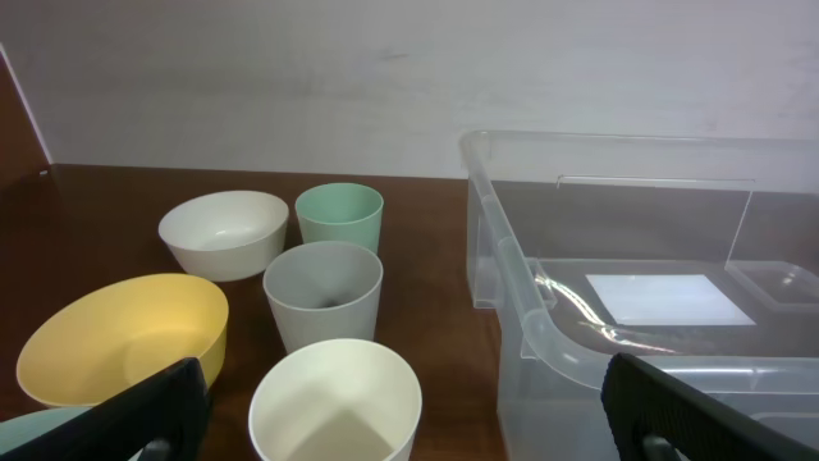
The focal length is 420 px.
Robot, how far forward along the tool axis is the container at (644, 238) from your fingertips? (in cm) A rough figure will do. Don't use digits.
thirty-one centimetres
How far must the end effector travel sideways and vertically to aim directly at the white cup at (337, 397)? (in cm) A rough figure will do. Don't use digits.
four centimetres to the left, then eleven centimetres down
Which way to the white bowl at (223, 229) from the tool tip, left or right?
left
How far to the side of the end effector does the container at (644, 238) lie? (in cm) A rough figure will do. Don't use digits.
twenty-four centimetres to the right
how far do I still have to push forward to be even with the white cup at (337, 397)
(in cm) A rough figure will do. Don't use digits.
ten centimetres
